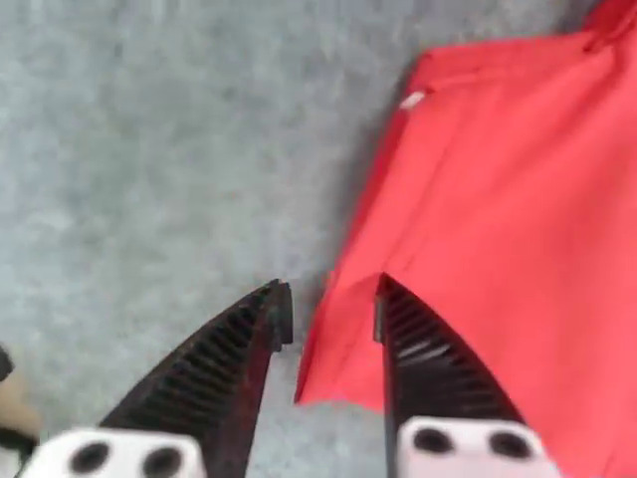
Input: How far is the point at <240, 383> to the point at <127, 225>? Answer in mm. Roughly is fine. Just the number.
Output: 66
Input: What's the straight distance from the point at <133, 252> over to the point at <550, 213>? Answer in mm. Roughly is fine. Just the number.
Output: 120
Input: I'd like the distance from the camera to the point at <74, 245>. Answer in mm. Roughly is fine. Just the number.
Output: 138
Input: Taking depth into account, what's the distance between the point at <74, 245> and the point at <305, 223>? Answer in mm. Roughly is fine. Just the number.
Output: 71
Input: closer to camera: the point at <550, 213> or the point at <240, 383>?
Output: point at <240, 383>
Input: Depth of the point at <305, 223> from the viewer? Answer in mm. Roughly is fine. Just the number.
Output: 130
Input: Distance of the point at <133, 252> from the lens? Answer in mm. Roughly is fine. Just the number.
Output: 138
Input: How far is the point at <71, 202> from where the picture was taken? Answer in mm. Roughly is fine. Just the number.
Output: 131
